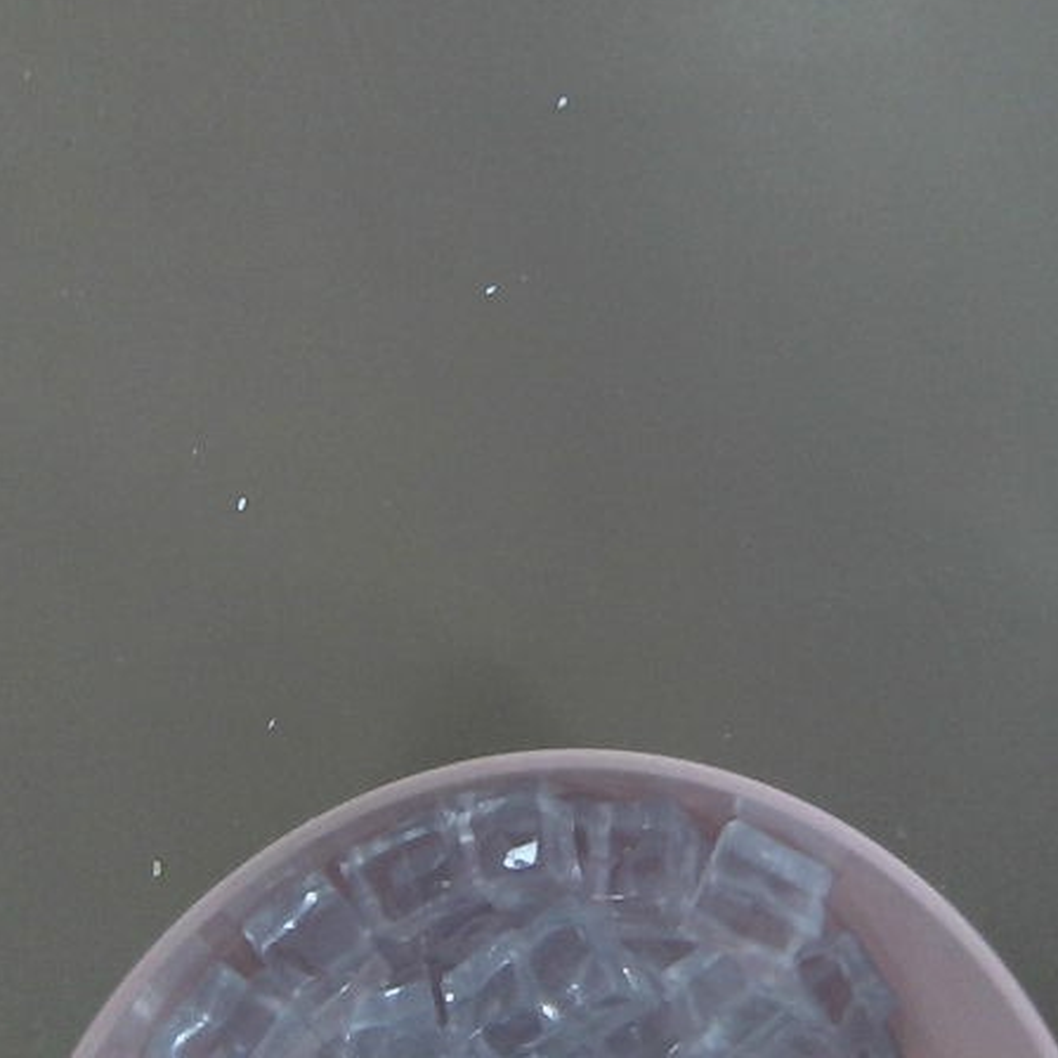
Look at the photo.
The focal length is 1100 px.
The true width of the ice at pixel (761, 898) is 25 millimetres.
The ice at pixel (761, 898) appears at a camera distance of 227 millimetres.
